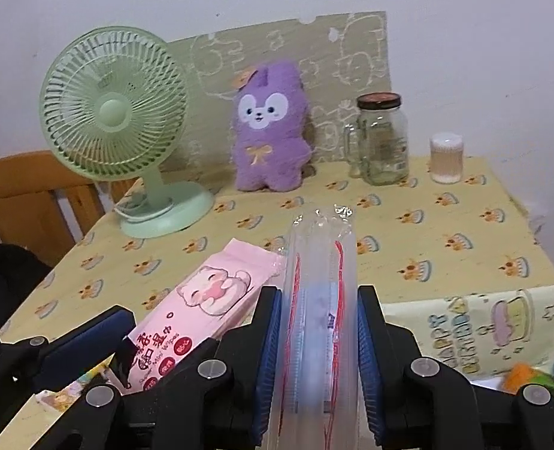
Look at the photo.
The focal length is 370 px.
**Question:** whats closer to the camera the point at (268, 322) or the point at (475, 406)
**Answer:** point at (475, 406)

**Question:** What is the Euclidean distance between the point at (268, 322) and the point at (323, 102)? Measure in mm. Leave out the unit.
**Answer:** 615

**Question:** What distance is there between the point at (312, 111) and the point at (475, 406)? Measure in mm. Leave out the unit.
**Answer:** 657

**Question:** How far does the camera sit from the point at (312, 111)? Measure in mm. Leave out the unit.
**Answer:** 668

